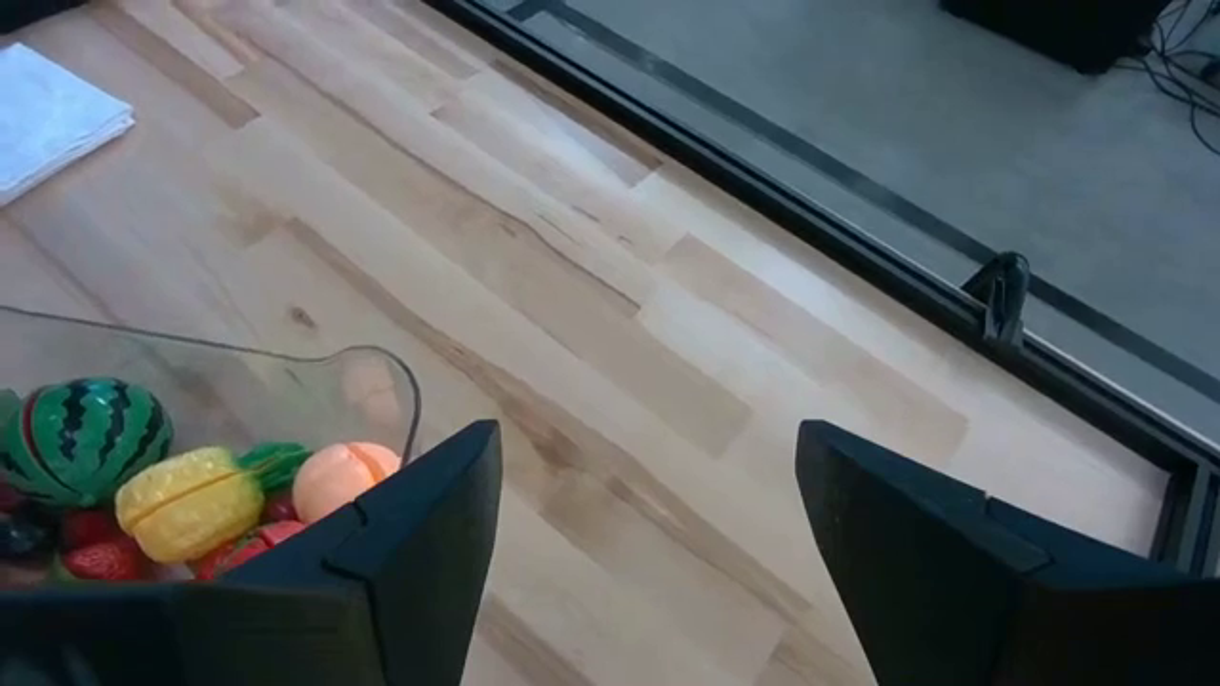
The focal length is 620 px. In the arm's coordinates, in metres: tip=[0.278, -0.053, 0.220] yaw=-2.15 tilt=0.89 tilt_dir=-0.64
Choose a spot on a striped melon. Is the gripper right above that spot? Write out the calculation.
Striped melon: pixel (81, 433)
Where the gripper would land: (596, 615)
Gap right in the picture ≈ -0.232 m
Gap up in the picture ≈ 0.064 m
Picture right, in the arm's axes = (cos(yaw), sin(yaw)) = (cos(-2.15), sin(-2.15)) = (-0.547, -0.837)
Picture up, in the arm's axes = (-sin(yaw), cos(yaw)) = (0.837, -0.547)
Move = gap right * picture right + gap up * picture up = -0.232 * (-0.547, -0.837) + 0.064 * (0.837, -0.547) = (0.180, 0.159) m
New position = tip + move = (0.278, -0.053) + (0.180, 0.159) = (0.458, 0.106) m
Length of the move = sqrt(0.180^2 + 0.159^2) = 0.240 m
Lined up (within 0.02 m)? 0.240 >= 0.02, so no
